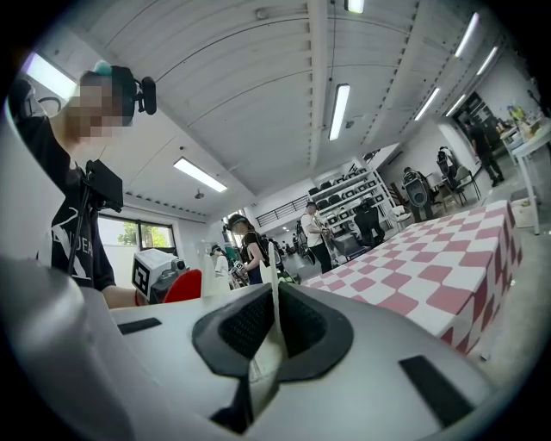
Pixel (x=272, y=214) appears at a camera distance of 4.94 meters.
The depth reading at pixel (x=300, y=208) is 4.70 meters.
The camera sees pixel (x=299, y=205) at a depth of 4.73 meters.
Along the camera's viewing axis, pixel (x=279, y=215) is 4.86 meters out.
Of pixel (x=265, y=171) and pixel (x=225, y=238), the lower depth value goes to pixel (x=265, y=171).
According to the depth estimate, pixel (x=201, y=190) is 2.83 meters from the camera.
